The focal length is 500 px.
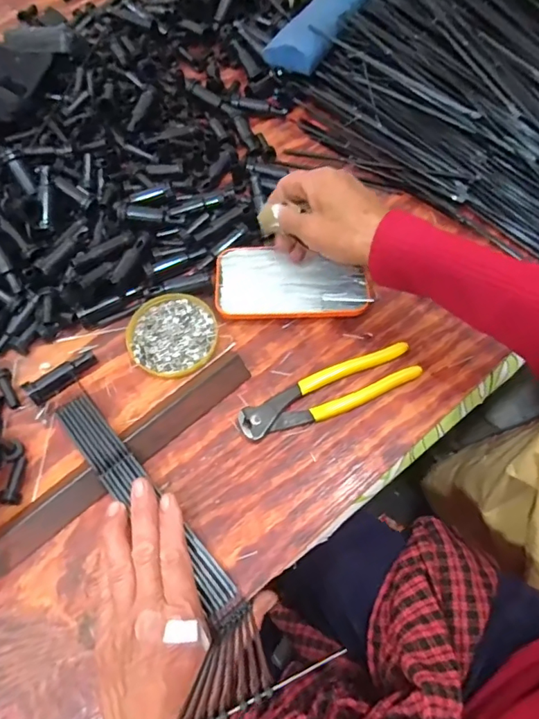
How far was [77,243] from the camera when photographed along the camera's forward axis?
50.3 centimetres

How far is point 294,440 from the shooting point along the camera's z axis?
43.3 cm

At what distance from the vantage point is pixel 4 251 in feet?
1.58

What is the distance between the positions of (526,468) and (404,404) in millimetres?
303

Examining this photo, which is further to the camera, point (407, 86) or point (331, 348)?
point (407, 86)

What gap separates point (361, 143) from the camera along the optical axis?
1.876 ft

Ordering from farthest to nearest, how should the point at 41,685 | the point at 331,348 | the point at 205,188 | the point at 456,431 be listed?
the point at 456,431, the point at 205,188, the point at 331,348, the point at 41,685

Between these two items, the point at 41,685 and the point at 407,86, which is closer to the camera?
the point at 41,685

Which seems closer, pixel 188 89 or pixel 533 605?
pixel 533 605

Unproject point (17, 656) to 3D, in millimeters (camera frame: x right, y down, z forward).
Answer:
(-185, 218, 370)

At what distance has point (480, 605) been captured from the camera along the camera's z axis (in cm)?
50.0

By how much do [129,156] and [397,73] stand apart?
0.32 m

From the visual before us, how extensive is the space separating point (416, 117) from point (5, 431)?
20.71 inches

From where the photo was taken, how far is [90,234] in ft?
1.68

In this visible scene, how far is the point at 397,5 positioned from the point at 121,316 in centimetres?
47.5

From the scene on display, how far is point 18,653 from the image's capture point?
371 millimetres

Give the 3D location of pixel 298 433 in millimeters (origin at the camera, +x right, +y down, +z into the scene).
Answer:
(25, 64, 435)

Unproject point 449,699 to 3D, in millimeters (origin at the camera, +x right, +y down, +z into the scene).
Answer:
(137, 260, 385)

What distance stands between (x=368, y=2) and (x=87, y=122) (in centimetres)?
35.4

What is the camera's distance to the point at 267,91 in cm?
62.4

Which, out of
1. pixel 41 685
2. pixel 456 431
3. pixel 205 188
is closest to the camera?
pixel 41 685

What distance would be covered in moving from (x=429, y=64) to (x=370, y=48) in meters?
0.07

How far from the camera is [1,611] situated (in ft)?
1.25
